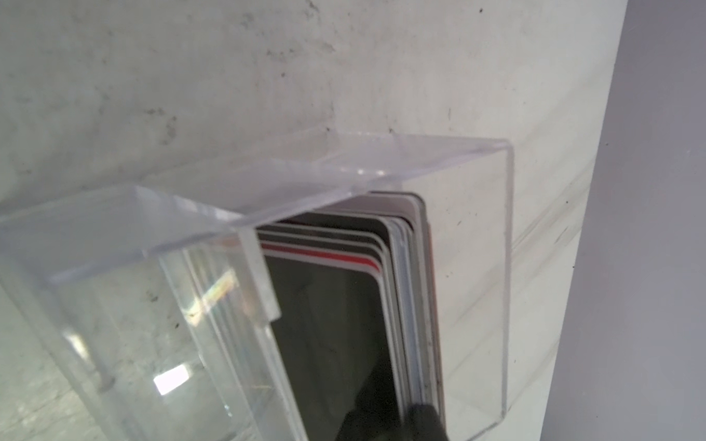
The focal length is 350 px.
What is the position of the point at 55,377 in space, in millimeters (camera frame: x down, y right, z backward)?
(43, -85, -109)

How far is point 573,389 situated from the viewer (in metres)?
0.363

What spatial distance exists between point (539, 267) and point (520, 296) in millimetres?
25

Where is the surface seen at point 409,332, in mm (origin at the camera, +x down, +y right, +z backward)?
(26, 14, -84)

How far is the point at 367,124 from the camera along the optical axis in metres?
0.138

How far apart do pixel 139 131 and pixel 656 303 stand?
15.05 inches

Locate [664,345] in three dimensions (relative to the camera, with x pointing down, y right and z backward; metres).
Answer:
(0.103, 0.276, -0.282)

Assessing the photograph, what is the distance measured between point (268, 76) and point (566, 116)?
18.6 cm

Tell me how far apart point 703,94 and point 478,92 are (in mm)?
210

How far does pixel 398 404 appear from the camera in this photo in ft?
0.278

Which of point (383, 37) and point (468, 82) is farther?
point (468, 82)

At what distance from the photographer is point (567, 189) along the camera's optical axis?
0.759ft

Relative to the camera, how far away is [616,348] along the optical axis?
0.316 meters

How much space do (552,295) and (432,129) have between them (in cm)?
18.9

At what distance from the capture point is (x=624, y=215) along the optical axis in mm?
291

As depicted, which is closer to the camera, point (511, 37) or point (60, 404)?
point (60, 404)

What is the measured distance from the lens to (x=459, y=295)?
0.653 feet

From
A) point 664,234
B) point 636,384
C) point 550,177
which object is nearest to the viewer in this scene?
point 550,177

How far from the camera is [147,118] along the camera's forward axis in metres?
0.103

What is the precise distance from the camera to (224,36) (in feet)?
0.350

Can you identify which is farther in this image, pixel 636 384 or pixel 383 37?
pixel 636 384

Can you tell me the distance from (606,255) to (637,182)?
6.9 centimetres

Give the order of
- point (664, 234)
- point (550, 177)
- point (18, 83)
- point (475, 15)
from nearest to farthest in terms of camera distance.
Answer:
1. point (18, 83)
2. point (475, 15)
3. point (550, 177)
4. point (664, 234)
